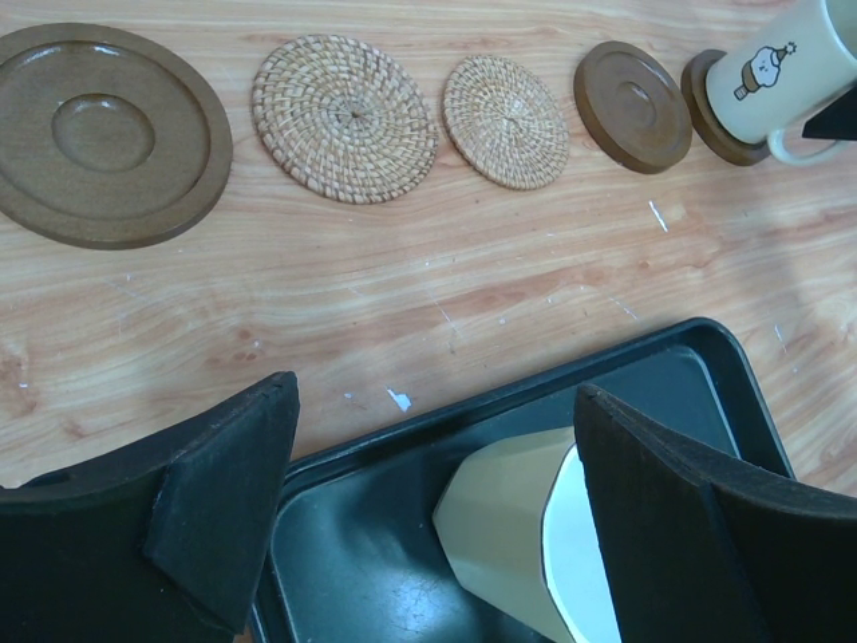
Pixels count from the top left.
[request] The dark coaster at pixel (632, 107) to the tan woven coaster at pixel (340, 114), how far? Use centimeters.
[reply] About 23.6 cm.
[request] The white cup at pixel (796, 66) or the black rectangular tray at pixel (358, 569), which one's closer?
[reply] The black rectangular tray.
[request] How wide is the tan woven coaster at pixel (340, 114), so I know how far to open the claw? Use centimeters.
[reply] About 10.6 cm.
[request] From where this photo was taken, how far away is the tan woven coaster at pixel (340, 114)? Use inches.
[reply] About 11.6 in.
